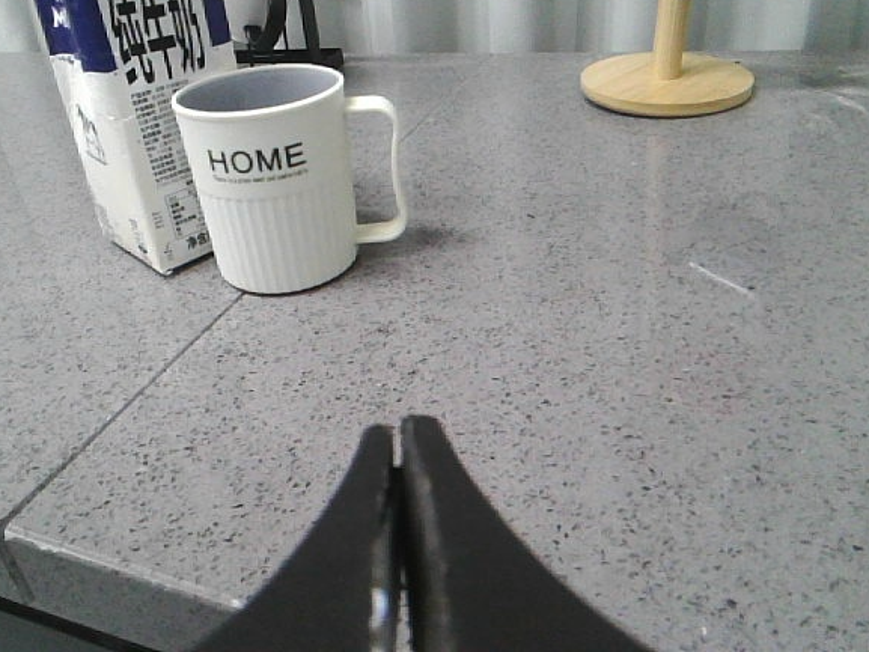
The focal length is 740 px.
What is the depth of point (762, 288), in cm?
34.2
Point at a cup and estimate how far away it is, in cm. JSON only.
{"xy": [264, 128], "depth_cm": 32.5}
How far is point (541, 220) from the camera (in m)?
0.420
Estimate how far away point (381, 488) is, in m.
0.091
